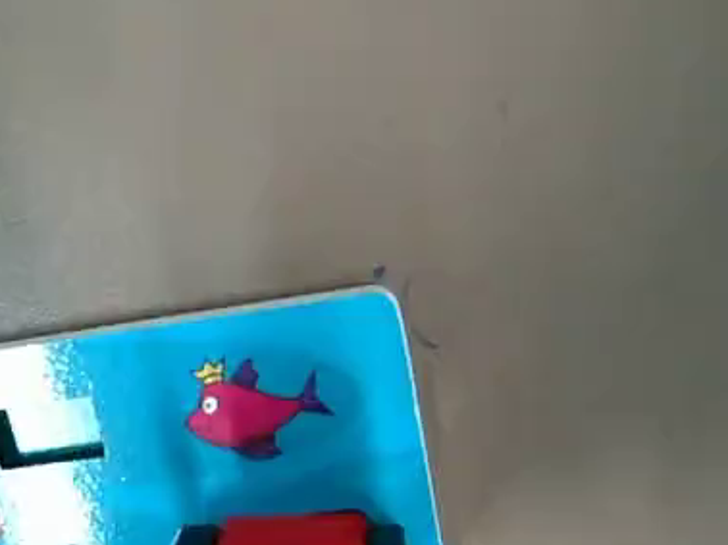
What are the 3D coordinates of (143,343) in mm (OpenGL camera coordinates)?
(-46, -15, -153)

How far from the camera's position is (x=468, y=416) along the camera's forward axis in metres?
0.16

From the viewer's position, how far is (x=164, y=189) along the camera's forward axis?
149 mm

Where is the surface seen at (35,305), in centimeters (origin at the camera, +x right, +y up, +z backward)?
(-7.0, -0.7, -15.6)

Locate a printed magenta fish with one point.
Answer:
[253,403]

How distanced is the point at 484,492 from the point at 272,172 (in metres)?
0.08

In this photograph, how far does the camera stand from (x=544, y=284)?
0.15m

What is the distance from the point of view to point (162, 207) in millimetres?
150

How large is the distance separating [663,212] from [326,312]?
68 mm

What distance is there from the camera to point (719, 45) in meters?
0.14

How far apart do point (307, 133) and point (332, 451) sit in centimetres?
6.5

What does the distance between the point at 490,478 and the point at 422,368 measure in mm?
29

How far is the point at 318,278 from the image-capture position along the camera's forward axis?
0.15 m

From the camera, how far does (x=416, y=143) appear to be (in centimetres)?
14.5

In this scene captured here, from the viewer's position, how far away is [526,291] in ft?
0.49
